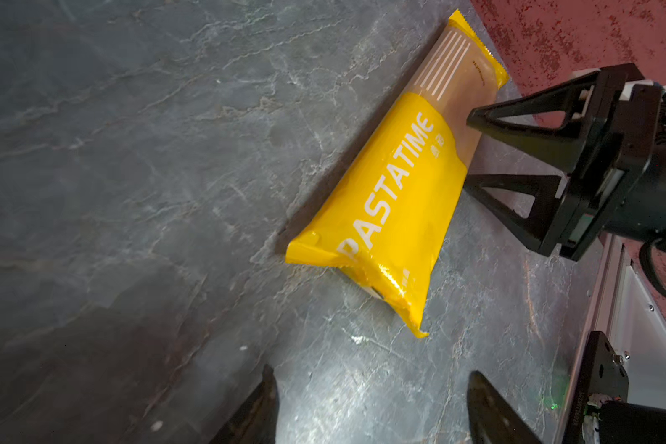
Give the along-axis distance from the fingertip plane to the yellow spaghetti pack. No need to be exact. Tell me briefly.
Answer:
About 8 centimetres along the axis.
